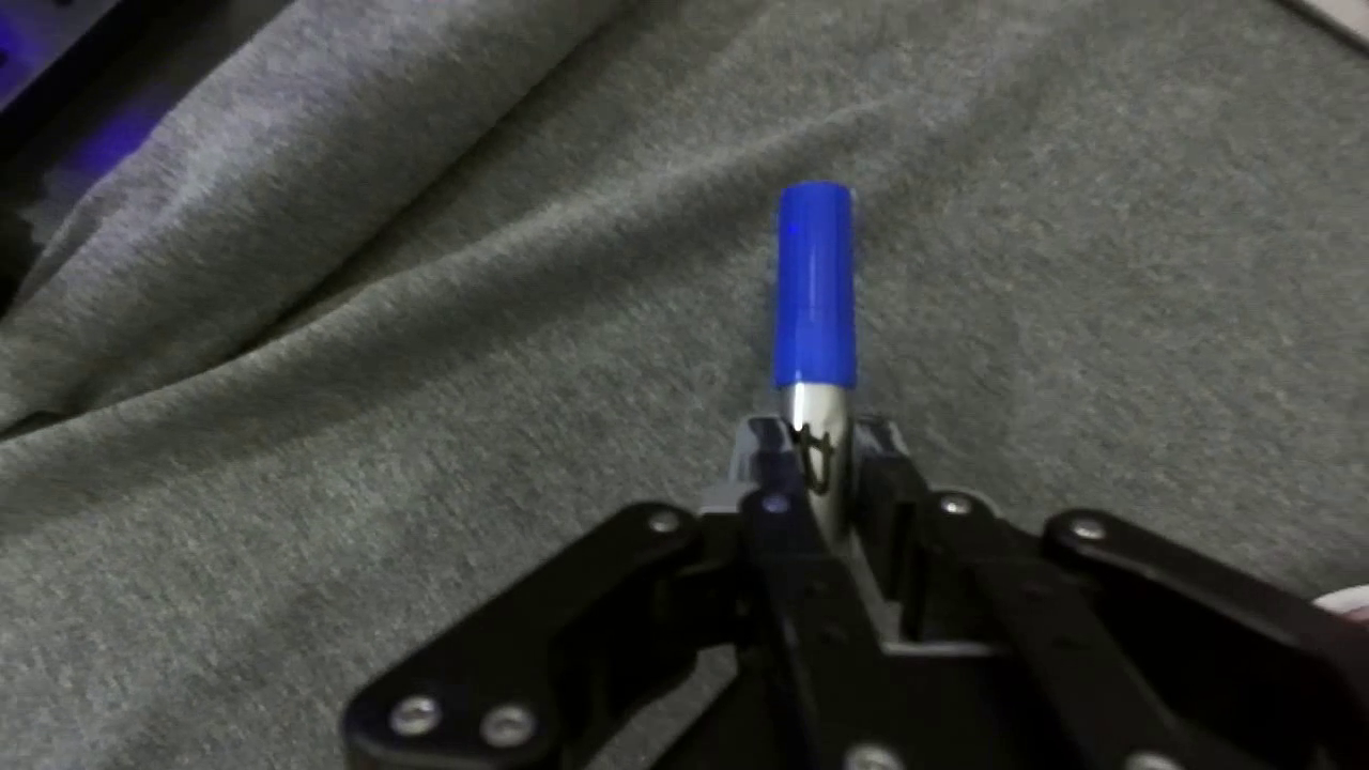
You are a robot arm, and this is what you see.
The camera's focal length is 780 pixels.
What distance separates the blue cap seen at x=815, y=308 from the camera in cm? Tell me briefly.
Estimated at 17 cm.
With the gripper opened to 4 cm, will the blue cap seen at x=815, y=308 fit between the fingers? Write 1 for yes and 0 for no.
1
